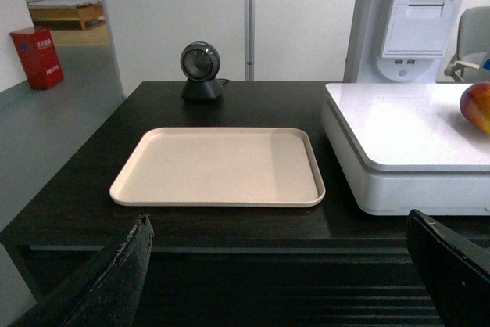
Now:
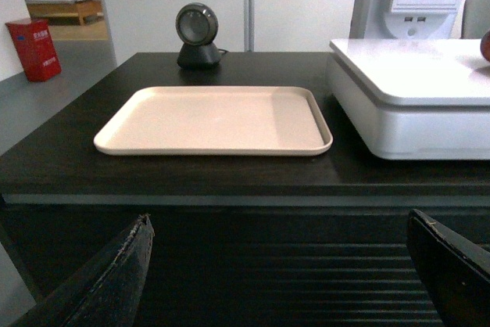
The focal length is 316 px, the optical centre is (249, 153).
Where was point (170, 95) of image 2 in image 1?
[176, 134]
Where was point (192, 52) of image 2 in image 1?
[196, 87]
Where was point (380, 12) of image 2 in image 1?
[373, 56]
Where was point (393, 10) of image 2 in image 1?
[384, 55]
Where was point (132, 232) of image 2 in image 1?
on the gripper
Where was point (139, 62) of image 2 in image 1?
[146, 93]
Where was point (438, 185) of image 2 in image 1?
hidden
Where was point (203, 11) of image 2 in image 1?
[206, 50]
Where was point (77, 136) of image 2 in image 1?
[93, 183]
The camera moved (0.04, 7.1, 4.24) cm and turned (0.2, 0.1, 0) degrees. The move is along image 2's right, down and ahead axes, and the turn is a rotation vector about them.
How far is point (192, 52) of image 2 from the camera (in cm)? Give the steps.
Same point in image 1: (196, 87)
Lens distortion: small
With the camera's turn undone = (196, 87) rotated by (-0.2, -0.1, 0) degrees = (195, 88)
Shift in y = 88 - 52 = 36 px
Pixels from centre = 88 - 153 = -65 px
Depth = (focal length · move down - pixels from centre · move ahead) / shift = (316 · 7.1 - (-65) · 4.24) / 36 = (2243.6 - (-275.6)) / 36 = 2519.2 / 36 = 70.0 cm
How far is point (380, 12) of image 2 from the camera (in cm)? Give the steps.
Same point in image 1: (373, 56)
Lens distortion: small
With the camera's turn undone = (373, 56) rotated by (-0.2, -0.1, 0) degrees = (372, 57)
Shift in y = 57 - 12 = 45 px
Pixels from centre = 57 - 153 = -96 px
Depth = (focal length · move down - pixels from centre · move ahead) / shift = (316 · 7.1 - (-96) · 4.24) / 45 = (2243.6 - (-407.04)) / 45 = 2650.64 / 45 = 58.9 cm
